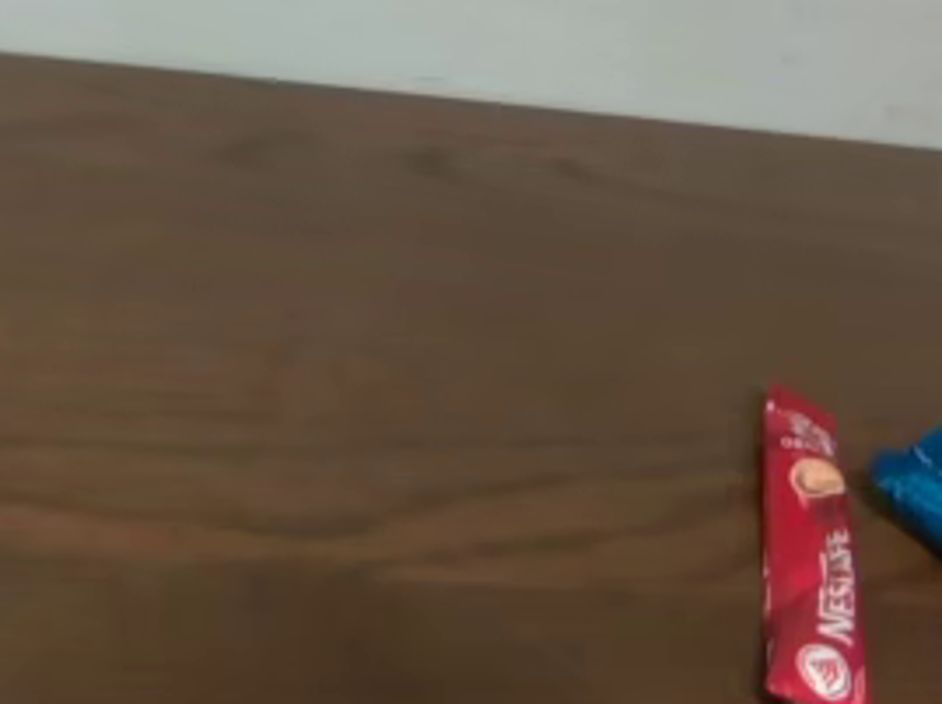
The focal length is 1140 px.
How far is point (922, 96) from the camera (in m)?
0.639
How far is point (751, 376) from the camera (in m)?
0.435
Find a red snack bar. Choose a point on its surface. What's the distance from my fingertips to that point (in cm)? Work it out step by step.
Where the fingertips would meet: pixel (376, 671), depth ≈ 9.5 cm
Red snack bar: pixel (814, 628), depth ≈ 31.8 cm
Forward = object depth - fingertip depth = 31.8 - 9.5 = 22.3 cm
Right of the fingertips ≈ 12.3 cm
Down from the fingertips ≈ 7.1 cm
Total distance = sqrt(forward^2 + right^2 + down^2) = sqrt(22.3^2 + 12.3^2 + 7.1^2) = 26.4 cm
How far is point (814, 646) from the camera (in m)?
0.313
